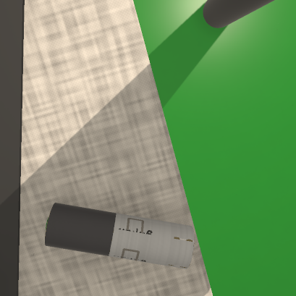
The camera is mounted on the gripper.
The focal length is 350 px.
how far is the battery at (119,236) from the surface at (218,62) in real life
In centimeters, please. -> Roughly 93.4 cm.
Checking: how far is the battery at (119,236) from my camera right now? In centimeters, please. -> Roughly 16.6 cm.
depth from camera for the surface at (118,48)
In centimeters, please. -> Roughly 16.8 cm.
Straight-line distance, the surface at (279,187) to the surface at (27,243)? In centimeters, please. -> Roughly 104.2 cm.
